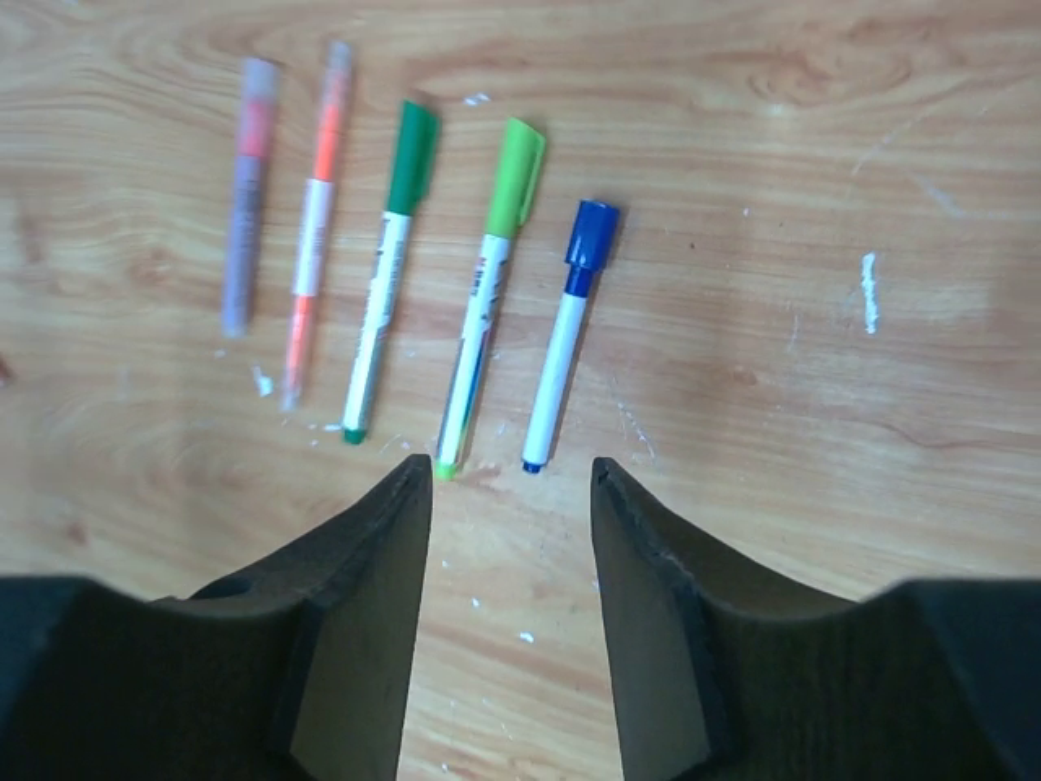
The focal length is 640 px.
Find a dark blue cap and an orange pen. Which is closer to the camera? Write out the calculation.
Dark blue cap: pixel (597, 218), depth ≈ 21.9 cm
Orange pen: pixel (319, 191), depth ≈ 26.0 cm
Depths: 21.9 < 26.0
Closer to the camera: dark blue cap
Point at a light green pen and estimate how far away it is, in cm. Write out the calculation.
Location: (522, 142)
Edge pixels: (449, 479), (528, 126)
Size in pixels = sqrt((528 - 449)^2 + (479 - 126)^2) = 362 px
Real size ≈ 13.9 cm
Depth = focal length * real size / size in pixels = 640 * 13.9 / 362 = 24.6 cm
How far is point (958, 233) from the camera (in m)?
0.193
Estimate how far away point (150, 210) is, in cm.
30.5
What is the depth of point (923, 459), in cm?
20.6
